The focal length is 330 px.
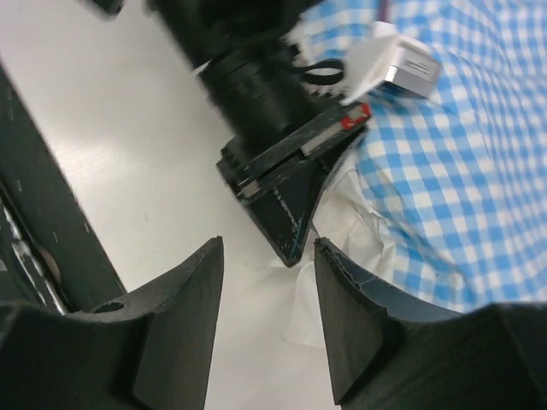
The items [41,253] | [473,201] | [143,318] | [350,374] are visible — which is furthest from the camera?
[41,253]

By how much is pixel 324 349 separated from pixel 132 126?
0.960 feet

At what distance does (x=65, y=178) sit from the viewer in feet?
0.935

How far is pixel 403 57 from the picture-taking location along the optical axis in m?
0.205

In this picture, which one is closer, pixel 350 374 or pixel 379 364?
pixel 379 364

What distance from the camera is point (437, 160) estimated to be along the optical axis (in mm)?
235

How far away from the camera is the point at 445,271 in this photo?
0.722ft

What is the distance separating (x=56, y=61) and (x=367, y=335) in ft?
1.125

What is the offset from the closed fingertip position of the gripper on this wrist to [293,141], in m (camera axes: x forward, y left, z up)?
(0.044, -0.013, 0.054)

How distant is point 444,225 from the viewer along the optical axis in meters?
0.221

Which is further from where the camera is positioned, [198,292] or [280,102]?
[280,102]

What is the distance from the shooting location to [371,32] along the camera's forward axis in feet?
0.826

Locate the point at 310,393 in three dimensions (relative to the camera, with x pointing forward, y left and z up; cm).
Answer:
(34.0, -3.8, -19.2)

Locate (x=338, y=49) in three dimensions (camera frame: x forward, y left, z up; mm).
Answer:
(254, -49, 120)

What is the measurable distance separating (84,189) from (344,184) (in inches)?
8.73

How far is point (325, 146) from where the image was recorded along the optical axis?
0.667ft

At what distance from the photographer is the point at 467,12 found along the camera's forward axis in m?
0.278

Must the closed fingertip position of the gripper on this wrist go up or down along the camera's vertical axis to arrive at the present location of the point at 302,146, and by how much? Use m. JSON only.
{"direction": "up", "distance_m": 0.052}

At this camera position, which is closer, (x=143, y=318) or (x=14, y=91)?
(x=143, y=318)

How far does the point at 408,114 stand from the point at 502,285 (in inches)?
5.38

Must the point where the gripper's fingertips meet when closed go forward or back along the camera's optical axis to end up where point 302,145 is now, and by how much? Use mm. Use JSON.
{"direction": "forward", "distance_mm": 46}

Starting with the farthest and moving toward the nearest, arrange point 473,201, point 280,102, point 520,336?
point 473,201, point 280,102, point 520,336

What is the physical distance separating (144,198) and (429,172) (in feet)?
0.784

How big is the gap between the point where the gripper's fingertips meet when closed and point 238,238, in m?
0.184

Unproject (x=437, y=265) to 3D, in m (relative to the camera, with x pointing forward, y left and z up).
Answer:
(0.221, -0.109, -0.039)

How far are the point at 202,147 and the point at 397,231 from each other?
19.8cm

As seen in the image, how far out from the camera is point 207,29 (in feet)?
0.560
